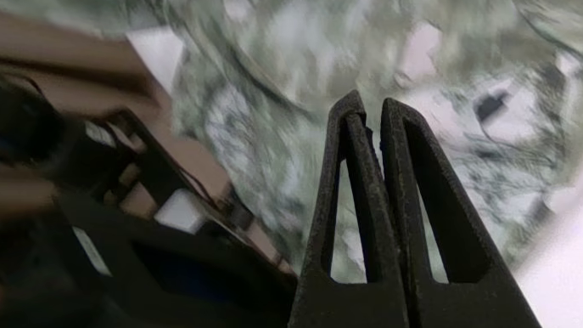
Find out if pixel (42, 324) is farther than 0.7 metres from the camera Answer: no
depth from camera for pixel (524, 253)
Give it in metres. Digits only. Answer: 0.351
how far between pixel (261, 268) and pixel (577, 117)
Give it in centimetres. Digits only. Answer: 33.0
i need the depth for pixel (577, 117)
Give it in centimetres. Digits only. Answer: 32.7
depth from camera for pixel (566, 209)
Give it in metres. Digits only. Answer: 0.335
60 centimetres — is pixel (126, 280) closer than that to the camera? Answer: yes
